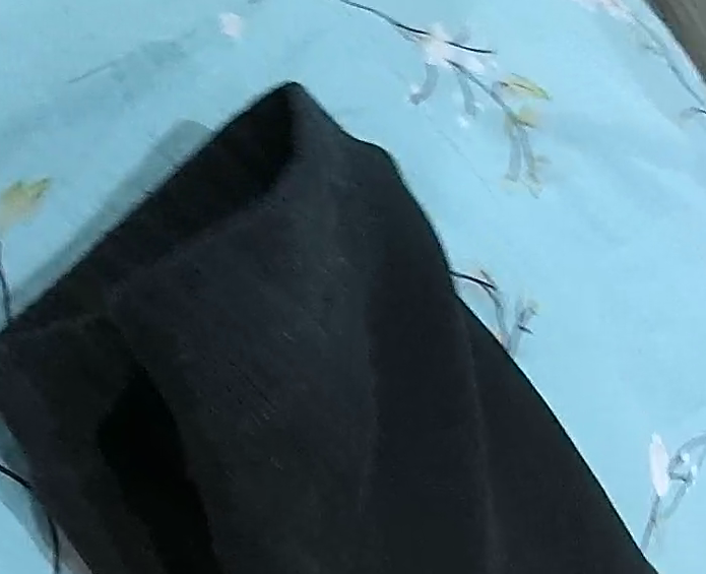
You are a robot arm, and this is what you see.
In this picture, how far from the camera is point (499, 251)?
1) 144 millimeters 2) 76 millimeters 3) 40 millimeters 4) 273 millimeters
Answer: 4
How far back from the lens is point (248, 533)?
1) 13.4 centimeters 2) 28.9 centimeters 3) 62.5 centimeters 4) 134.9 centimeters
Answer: 1
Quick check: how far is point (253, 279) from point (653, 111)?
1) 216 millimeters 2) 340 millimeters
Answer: 2
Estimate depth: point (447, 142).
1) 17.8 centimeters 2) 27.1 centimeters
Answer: 2
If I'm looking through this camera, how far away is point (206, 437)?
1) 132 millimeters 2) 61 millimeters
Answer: 1
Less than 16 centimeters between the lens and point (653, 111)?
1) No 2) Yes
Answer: 1
